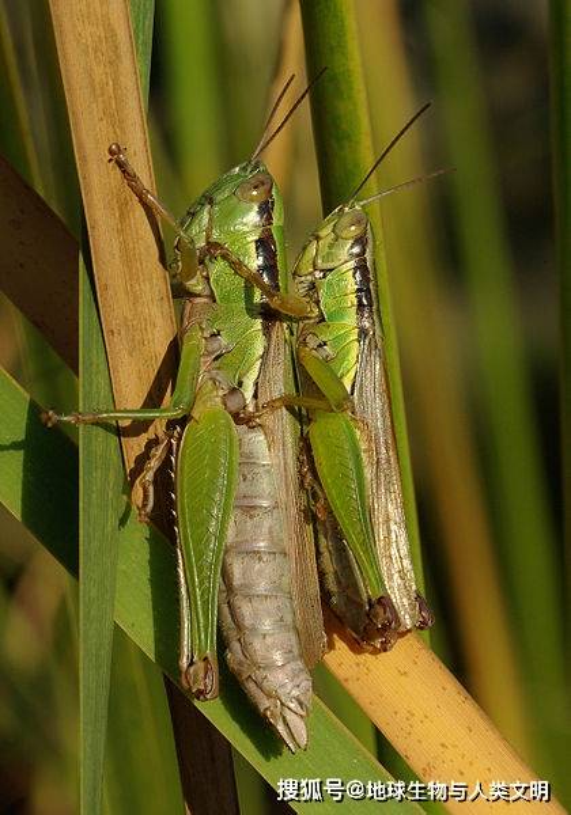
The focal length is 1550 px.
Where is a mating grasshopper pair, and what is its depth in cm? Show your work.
Pixel: (264, 442)
Endpoints: (291, 78), (297, 746)
Span in pixels = sqrt((297 - 291)^2 + (746 - 78)^2) = 668 px
Physical span: about 3.8 cm
Depth = focal length * physical span / span in pixels = 1550 * 3.8 / 668 = 8.8 cm
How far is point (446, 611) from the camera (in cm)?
10.8
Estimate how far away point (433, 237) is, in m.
0.106
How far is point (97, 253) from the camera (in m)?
0.073
